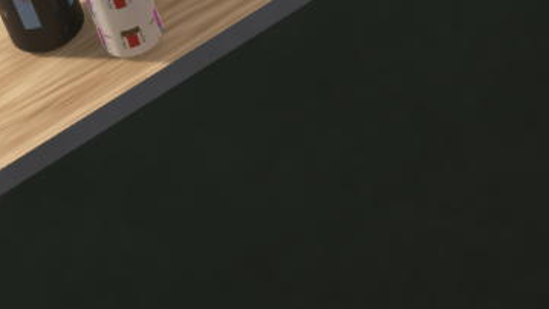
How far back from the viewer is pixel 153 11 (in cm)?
129.0

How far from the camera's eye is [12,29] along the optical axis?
1.317 metres

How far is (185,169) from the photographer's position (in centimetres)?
89.6

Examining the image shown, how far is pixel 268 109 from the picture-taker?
911mm

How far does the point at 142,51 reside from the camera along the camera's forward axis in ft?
4.271

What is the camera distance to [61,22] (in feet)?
4.314

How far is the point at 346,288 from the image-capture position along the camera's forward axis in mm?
1098
